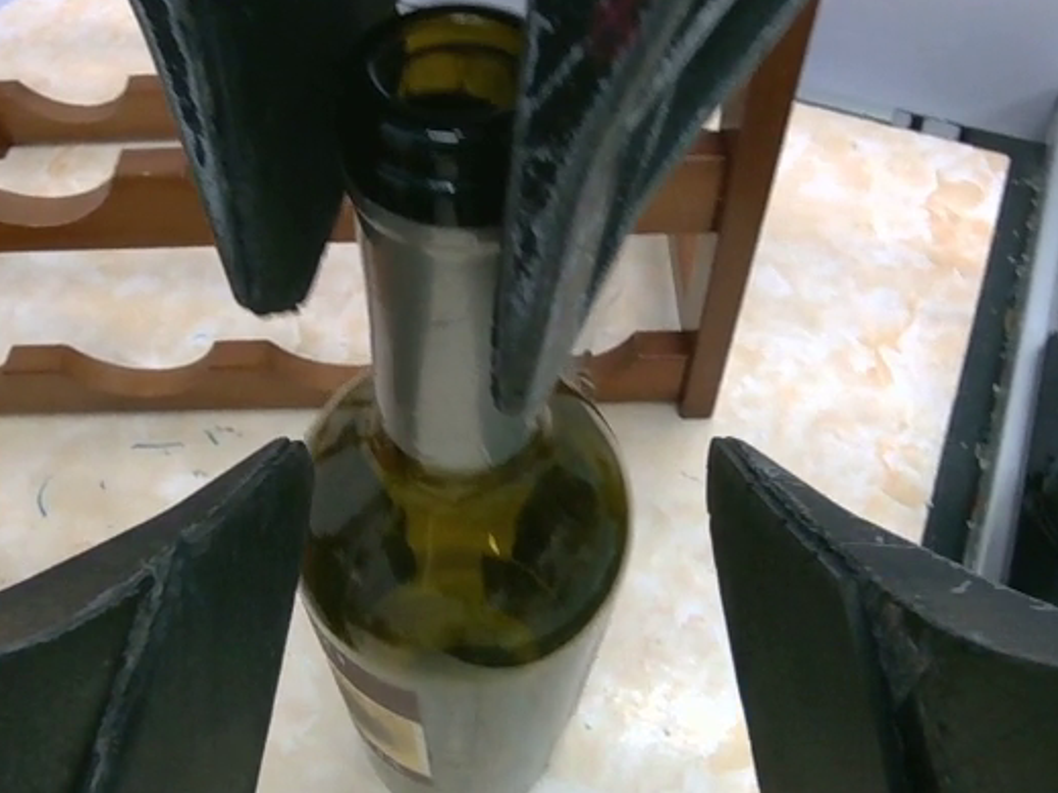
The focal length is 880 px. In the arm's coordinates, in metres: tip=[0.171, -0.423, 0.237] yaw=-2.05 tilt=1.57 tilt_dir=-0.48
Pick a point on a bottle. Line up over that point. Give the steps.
Bottle: pixel (469, 502)
Going straight down, the gripper lands at: (505, 463)
Error right in the picture ≈ -0.006 m
Error up in the picture ≈ -0.005 m
Picture right, in the arm's axes = (cos(yaw), sin(yaw)) = (cos(-2.05), sin(-2.05)) = (-0.461, -0.887)
Picture up, in the arm's axes = (-sin(yaw), cos(yaw)) = (0.887, -0.461)
Move = error right × picture right + error up × picture up = -0.006 × (-0.461, -0.887) + (-0.005) × (0.887, -0.461) = (-0.002, 0.008) m
New position = tip + move = (0.171, -0.423) + (-0.002, 0.008) = (0.169, -0.415) m
Distance to move = √((-0.002)² + 0.008²) = 0.008 m
Lined up already (within 0.02 m)? 0.008 < 0.02, so yes
